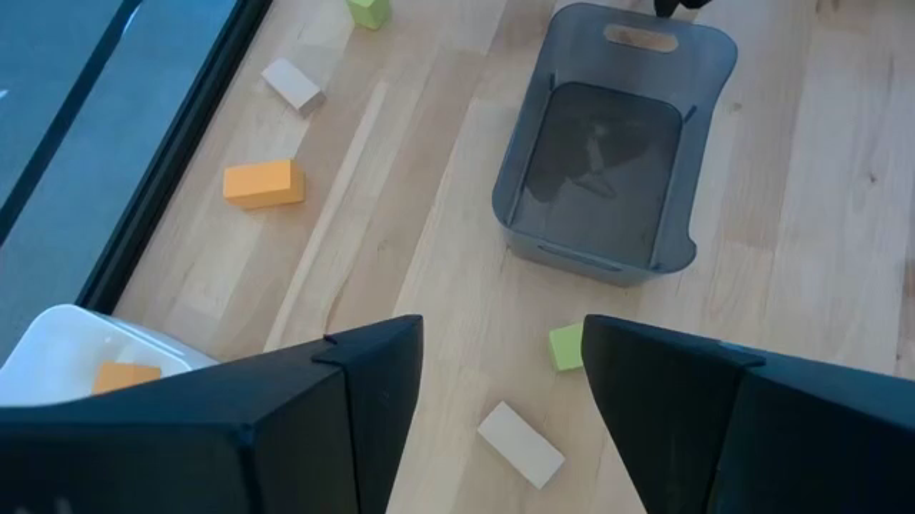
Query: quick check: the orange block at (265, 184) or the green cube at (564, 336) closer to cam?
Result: the green cube
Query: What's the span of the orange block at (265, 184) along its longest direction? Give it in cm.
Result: around 6.9 centimetres
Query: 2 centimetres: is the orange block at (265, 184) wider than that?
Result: yes
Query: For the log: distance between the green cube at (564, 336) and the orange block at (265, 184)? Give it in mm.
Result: around 280 millimetres
